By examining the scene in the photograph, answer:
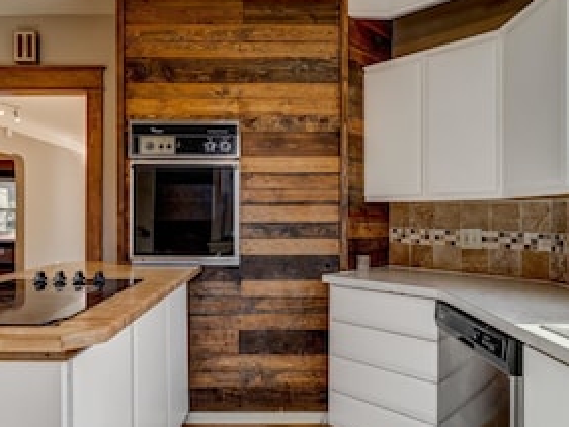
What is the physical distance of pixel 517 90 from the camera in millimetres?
2197

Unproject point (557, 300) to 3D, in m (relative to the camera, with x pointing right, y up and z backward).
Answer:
(1.06, -0.34, -1.95)

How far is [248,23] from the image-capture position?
8.85ft

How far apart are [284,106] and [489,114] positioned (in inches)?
41.6

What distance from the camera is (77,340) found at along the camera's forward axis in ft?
3.64

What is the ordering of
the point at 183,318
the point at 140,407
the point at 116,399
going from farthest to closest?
1. the point at 183,318
2. the point at 140,407
3. the point at 116,399

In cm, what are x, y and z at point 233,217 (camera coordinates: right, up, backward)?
(-30, -2, -270)

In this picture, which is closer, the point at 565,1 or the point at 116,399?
the point at 116,399

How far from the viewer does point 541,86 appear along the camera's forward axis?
203cm

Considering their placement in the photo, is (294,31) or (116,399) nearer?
(116,399)

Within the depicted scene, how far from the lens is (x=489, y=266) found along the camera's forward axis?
2.67 metres

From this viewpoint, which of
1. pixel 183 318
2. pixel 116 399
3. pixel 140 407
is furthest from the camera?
pixel 183 318

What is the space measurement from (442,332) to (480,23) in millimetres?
1722

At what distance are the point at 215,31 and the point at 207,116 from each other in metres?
0.48

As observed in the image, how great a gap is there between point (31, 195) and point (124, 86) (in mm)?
5077

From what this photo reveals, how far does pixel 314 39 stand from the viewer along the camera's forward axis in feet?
8.97

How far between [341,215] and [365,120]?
58cm

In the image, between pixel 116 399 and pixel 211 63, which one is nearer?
pixel 116 399

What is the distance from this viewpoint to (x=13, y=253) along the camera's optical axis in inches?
276

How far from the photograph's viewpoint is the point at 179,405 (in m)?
2.42

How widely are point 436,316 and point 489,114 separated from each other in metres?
1.02

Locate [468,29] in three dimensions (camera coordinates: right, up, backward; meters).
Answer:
(1.02, 1.04, -2.74)

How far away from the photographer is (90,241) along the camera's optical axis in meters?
3.26
